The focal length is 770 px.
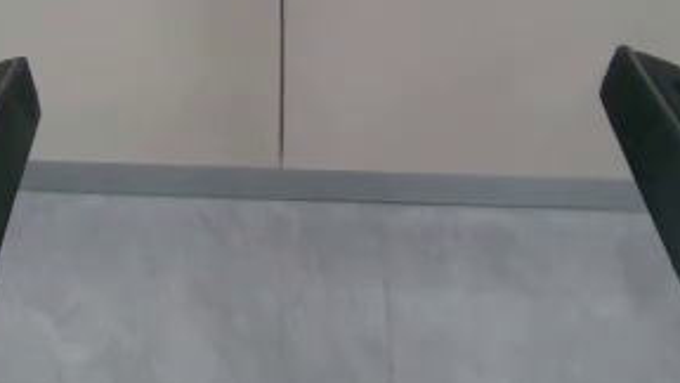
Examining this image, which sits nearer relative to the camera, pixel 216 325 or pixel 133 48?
pixel 133 48

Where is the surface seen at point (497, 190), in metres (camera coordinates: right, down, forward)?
(0.201, -0.005, 1.024)

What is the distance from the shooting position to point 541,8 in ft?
2.399

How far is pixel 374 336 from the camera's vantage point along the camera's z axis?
897 mm

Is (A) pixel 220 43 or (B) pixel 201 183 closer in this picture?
(A) pixel 220 43

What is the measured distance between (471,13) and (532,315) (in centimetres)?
37.9

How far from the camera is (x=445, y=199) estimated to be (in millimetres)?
1030

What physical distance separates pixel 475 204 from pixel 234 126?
0.361 metres

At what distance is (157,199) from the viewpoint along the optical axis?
1.010 m

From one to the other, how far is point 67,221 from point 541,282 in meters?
0.601

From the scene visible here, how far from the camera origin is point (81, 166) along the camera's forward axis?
963mm

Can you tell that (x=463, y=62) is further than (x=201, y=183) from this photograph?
No

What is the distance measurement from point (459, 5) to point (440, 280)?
1.190ft

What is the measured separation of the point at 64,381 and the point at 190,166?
0.297 m

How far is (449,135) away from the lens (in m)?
0.869

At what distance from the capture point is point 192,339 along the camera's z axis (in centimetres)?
88.1

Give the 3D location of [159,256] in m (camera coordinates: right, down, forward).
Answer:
(-0.228, 0.080, 0.954)

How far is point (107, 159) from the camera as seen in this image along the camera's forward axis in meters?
0.872

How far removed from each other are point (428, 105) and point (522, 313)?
0.278 m

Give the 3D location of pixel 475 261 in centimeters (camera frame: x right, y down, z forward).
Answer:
(16.4, 8.2, 97.5)

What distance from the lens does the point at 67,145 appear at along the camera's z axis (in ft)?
2.796
